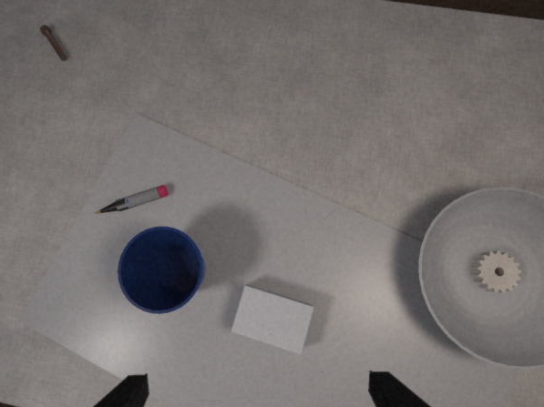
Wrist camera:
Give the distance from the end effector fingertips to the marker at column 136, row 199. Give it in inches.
Distance is 11.9 in.

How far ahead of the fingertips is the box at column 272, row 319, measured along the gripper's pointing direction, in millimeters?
The box at column 272, row 319 is 193 mm ahead.

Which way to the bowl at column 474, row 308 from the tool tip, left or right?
Should be right.

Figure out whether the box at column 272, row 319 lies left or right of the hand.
Looks like right.

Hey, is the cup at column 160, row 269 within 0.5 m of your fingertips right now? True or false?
true

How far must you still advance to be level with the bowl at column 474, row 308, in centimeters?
21.1 cm along the approach axis.

